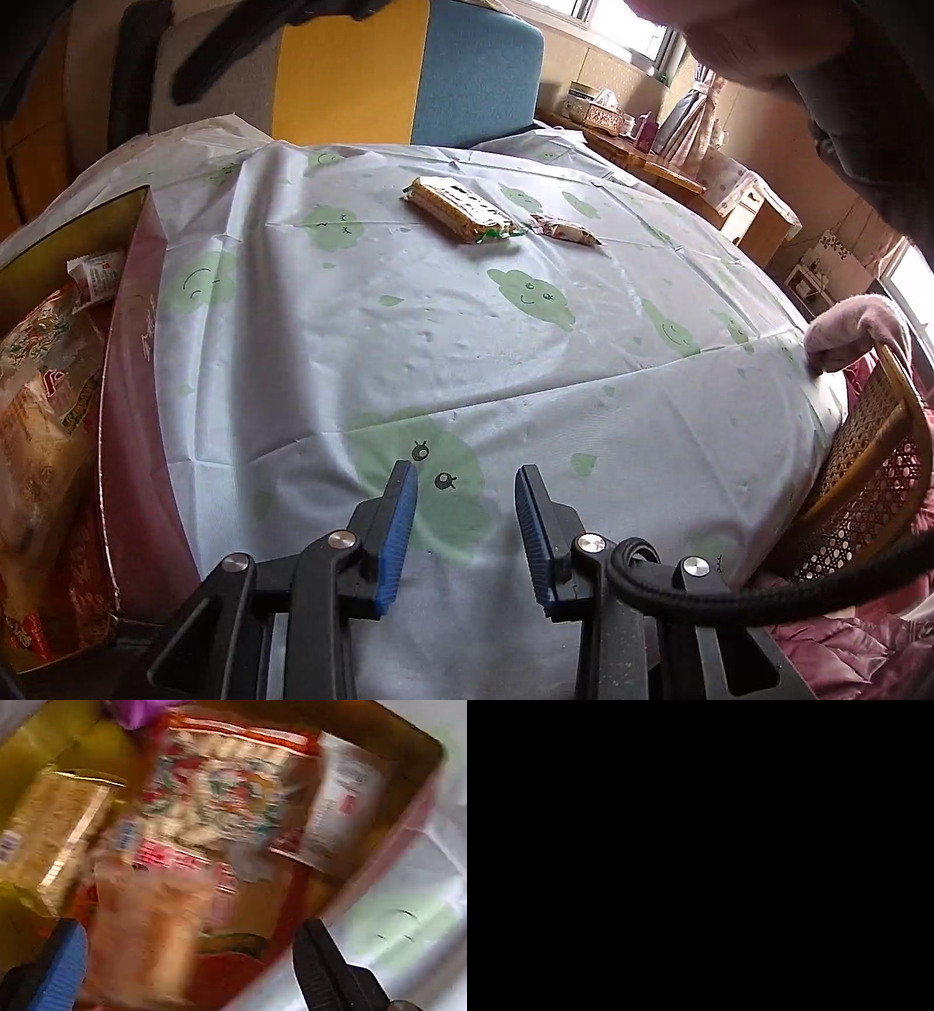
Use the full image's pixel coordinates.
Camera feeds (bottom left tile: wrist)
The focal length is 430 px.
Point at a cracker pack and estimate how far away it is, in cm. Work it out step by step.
Pixel: (59, 834)
Opposite edges: (20, 890), (89, 771)
Size in pixels = √((89 − 20)² + (890 − 771)²) = 138 px
Actual size ≈ 10.2 cm
Distance = focal length × actual size ÷ size in pixels = 430 × 10.2 ÷ 138 = 31.8 cm
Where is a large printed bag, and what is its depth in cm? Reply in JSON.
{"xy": [234, 792], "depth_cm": 26.7}
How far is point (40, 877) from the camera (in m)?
0.281
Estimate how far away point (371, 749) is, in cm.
26.4
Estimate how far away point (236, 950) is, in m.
0.220
